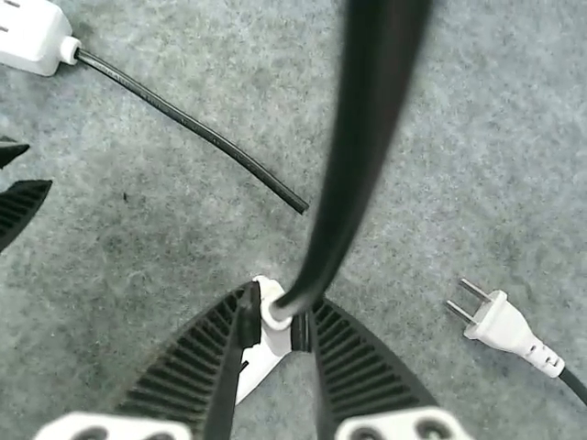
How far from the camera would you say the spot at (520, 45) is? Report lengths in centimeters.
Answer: 21.4 cm
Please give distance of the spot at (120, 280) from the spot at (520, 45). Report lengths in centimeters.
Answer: 22.5 cm
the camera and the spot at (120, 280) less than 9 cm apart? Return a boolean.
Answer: false
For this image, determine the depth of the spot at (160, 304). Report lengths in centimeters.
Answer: 17.7 cm
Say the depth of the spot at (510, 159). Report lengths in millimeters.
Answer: 203 mm
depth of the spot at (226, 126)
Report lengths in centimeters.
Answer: 19.2 cm
